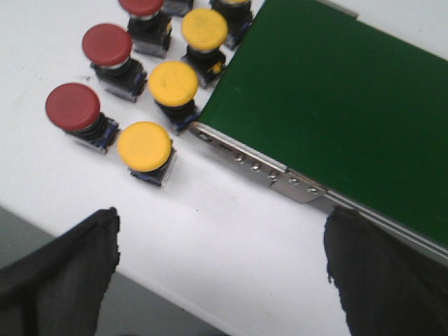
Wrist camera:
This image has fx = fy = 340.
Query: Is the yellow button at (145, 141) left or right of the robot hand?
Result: I'd say left.
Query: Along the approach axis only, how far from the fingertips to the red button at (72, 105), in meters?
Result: Around 0.156 m forward.
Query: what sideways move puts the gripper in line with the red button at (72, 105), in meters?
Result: From here, 0.109 m to the left.
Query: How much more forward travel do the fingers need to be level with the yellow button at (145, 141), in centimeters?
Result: The yellow button at (145, 141) is 14.0 cm ahead.
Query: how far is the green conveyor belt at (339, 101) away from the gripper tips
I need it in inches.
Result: Around 7.8 in, I'd say.
